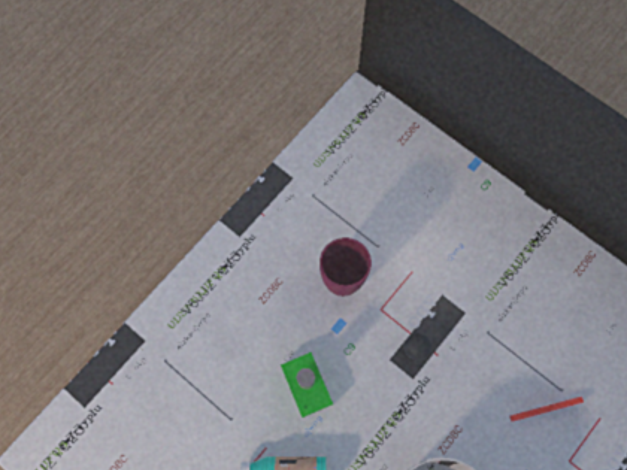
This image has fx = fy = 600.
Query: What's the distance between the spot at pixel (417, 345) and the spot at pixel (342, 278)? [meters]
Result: 0.17 m
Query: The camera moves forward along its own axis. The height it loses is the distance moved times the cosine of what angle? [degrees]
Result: 18 degrees
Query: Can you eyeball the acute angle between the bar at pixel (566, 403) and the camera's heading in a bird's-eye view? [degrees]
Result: 77 degrees
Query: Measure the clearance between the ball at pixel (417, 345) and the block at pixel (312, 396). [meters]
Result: 0.14 m
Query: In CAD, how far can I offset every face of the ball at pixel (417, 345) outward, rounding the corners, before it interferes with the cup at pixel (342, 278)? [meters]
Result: 0.11 m
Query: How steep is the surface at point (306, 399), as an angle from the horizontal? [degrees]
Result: 1 degree
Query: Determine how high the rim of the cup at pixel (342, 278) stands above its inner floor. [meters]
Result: 0.10 m
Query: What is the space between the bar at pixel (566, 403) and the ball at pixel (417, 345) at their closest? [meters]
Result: 0.16 m
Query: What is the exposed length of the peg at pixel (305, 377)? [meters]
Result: 0.06 m
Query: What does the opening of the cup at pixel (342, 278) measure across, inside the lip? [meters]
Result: 0.07 m
